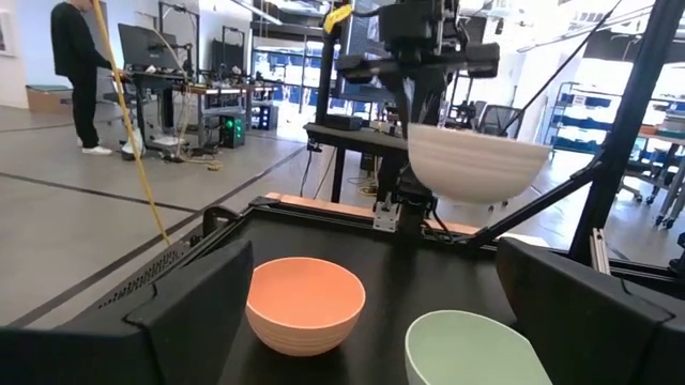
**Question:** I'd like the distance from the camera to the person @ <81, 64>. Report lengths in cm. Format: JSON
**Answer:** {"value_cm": 329.4}

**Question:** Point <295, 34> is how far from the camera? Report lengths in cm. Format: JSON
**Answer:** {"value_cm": 517.7}

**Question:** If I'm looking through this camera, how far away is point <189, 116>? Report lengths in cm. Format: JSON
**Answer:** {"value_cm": 442.9}

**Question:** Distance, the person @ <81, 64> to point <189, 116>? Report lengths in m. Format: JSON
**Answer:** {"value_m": 1.278}

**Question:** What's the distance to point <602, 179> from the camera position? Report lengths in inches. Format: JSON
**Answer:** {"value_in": 26.3}

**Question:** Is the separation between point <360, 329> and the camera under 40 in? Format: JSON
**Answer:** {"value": true}

